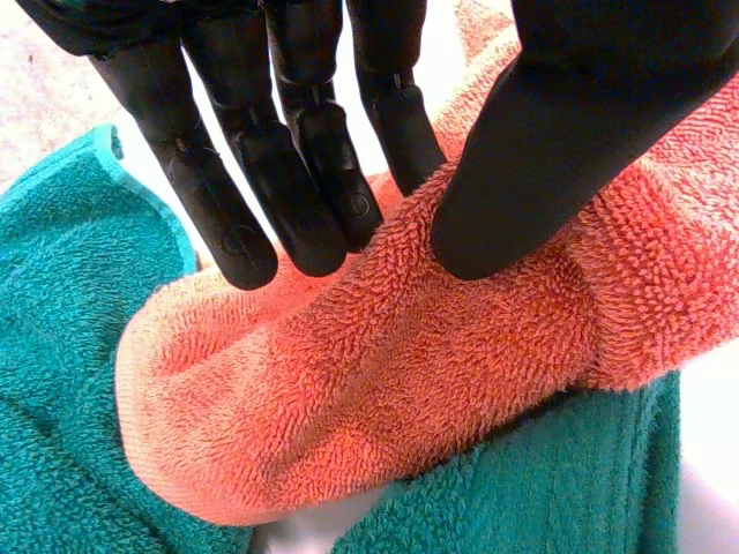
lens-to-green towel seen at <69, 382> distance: 7.8 in
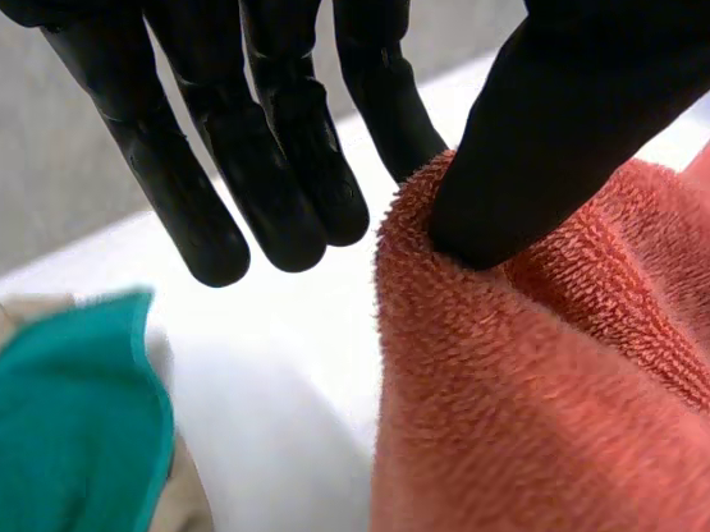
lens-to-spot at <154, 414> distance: 12.1 in
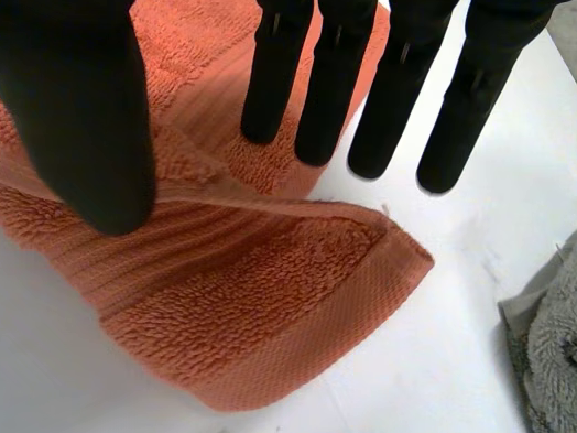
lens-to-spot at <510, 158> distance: 14.8 in
